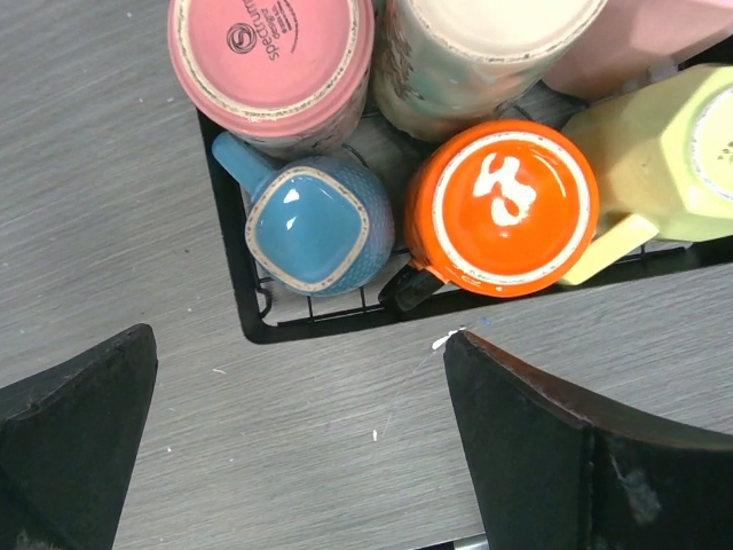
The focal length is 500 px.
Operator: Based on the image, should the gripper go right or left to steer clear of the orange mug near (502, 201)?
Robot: left
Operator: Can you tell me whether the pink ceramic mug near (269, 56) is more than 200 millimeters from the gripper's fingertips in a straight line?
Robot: no
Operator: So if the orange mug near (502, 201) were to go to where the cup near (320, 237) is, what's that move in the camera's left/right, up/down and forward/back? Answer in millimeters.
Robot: left by 83; down by 18; back by 9
